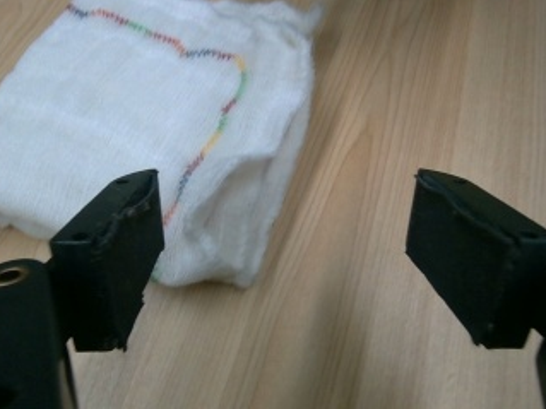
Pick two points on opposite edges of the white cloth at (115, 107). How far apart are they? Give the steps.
Actual span ≈ 13.1 cm
Edges: (12, 73), (293, 165)
Span in the image = √((293 - 12)² + (165 - 73)²) = 296 px
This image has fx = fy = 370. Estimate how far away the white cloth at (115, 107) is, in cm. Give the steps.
Distance = focal length · actual span / span in the image = 370 · 13.1 / 296 = 16.4 cm
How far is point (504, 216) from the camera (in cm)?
7.2
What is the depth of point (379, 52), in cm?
19.7
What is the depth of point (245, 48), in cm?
17.2
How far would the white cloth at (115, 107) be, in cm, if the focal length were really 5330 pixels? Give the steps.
Distance = focal length · actual span / span in the image = 5330 · 13.1 / 296 = 235.9 cm
